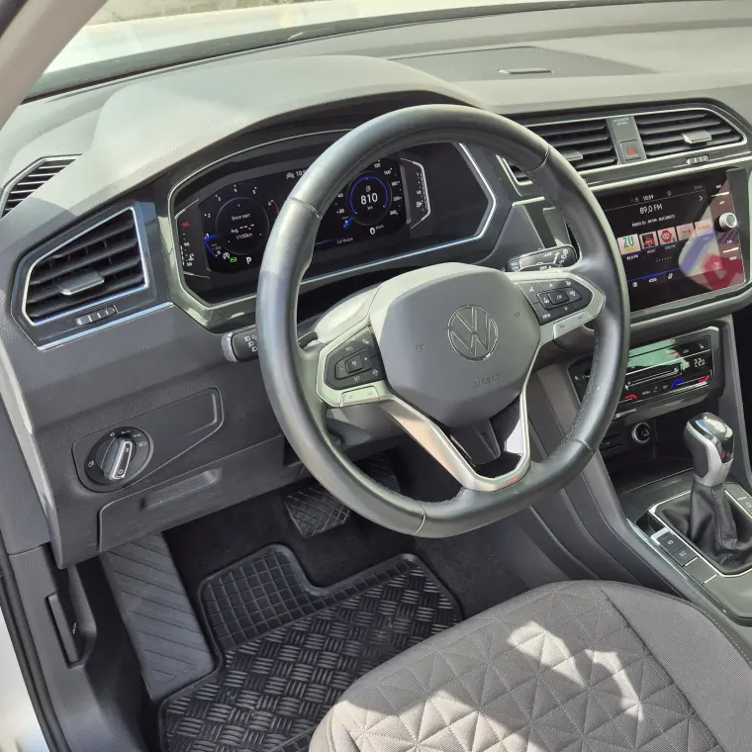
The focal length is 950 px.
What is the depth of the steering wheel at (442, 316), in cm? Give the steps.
Opposite edges: (442, 104), (442, 538)
Physical size ≈ 39.5 cm
Apparent size = 538 - 104 = 434 px
Depth = focal length * physical size / apparent size = 950 * 39.5 / 434 = 86.5 cm
